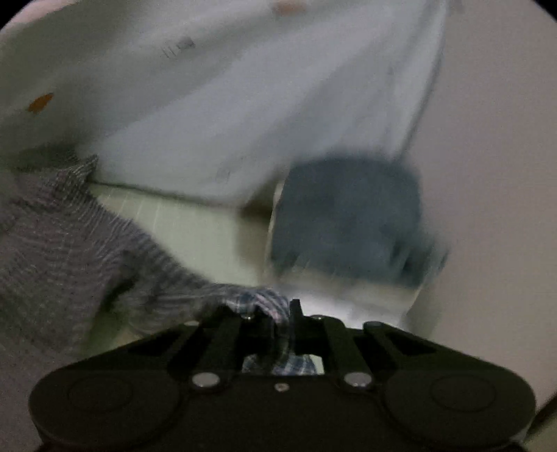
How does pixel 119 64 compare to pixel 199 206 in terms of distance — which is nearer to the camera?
pixel 119 64

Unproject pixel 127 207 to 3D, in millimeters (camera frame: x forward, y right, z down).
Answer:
(424, -289, -62)

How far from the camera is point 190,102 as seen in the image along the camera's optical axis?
40.4 centimetres

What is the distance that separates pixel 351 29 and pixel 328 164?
32.1 cm

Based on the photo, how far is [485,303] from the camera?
0.337 meters

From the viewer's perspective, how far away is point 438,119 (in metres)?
0.465

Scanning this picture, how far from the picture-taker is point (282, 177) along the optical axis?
552mm

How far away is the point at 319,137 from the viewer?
0.515m

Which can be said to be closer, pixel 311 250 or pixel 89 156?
pixel 311 250

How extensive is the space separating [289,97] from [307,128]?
0.078 metres

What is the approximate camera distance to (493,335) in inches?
12.05

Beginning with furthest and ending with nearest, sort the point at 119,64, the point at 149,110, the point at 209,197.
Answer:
1. the point at 209,197
2. the point at 149,110
3. the point at 119,64

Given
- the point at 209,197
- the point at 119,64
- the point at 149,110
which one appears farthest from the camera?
the point at 209,197

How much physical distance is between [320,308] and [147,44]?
511 millimetres

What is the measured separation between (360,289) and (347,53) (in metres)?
0.457

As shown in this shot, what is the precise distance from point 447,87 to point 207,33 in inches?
20.70

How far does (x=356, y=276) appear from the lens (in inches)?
12.51

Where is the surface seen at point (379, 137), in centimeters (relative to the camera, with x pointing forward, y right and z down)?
(54.9, 23.0, -24.2)

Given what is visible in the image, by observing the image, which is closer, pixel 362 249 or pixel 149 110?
pixel 362 249

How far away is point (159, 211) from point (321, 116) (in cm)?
37.4

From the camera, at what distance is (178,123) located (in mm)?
426

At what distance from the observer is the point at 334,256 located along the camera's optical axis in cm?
30.9

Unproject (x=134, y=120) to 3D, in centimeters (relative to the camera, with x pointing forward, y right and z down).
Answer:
(39.6, -27.9, -22.7)
